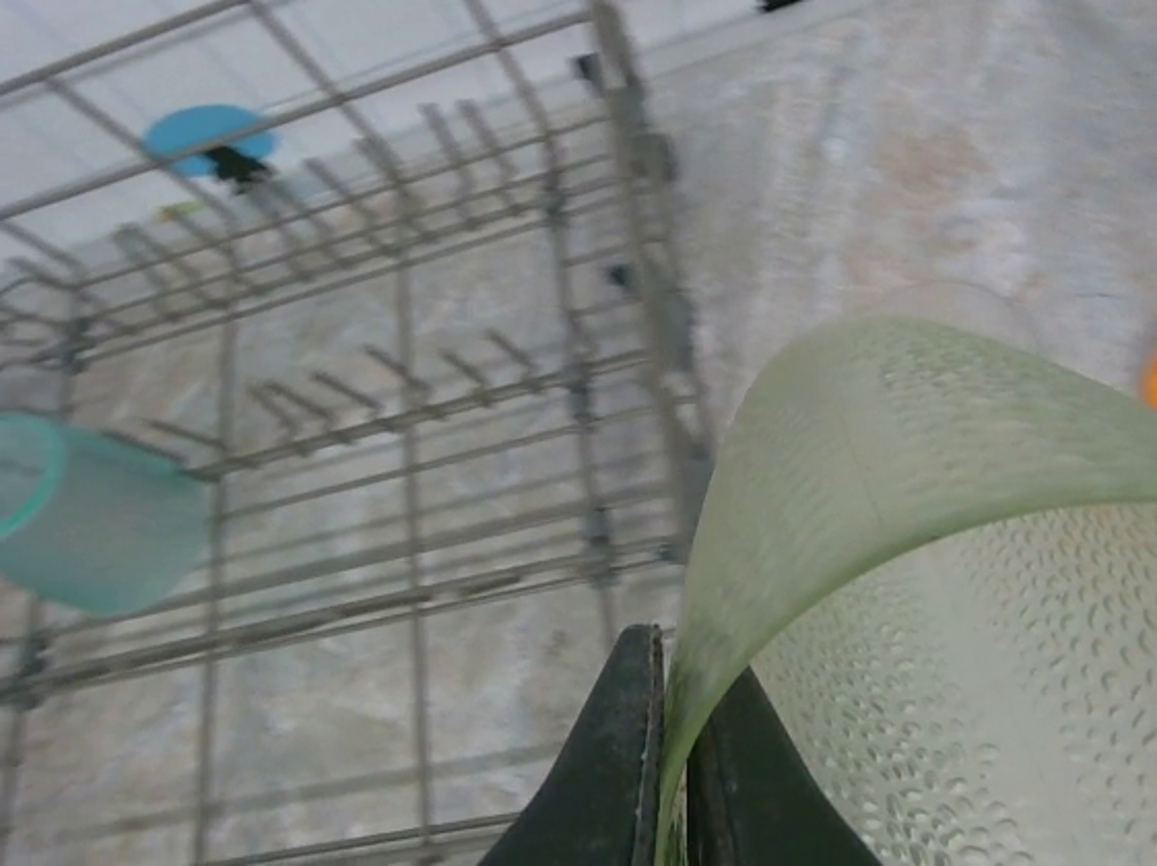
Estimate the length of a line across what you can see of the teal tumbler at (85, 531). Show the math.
Actual size ≈ 7.9 cm
Edges: (66, 605), (110, 436)
Size in the image = sqrt((110 - 66)^2 + (605 - 436)^2) = 175 px
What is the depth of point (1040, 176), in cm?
40.1
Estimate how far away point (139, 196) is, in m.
0.561
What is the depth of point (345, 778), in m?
0.375
